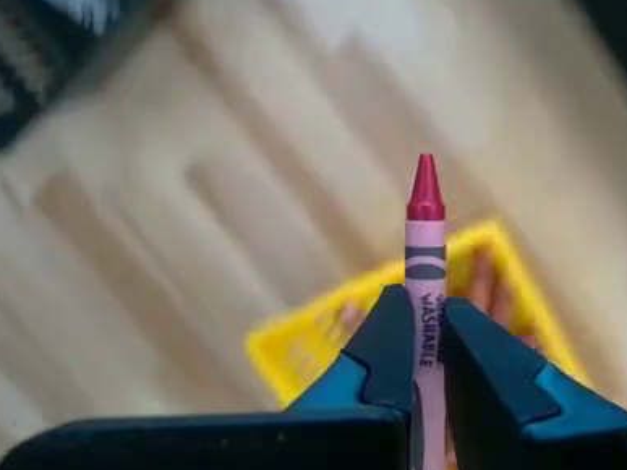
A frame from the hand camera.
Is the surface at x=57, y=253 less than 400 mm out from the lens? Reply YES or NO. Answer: YES.
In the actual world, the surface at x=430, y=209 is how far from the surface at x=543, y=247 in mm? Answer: The estimated distance from the surface at x=543, y=247 to the surface at x=430, y=209 is 135 mm.
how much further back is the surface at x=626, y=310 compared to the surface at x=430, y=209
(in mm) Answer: The additional distance from the camera to the surface at x=626, y=310, beyond the surface at x=430, y=209, is 109 mm.
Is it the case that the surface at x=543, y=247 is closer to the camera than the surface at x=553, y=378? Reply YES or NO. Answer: NO.
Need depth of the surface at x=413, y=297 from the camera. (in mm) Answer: The distance from the camera to the surface at x=413, y=297 comes out to 98 mm.
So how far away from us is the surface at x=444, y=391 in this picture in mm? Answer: Along the camera's viewing axis, the surface at x=444, y=391 is 92 mm out.
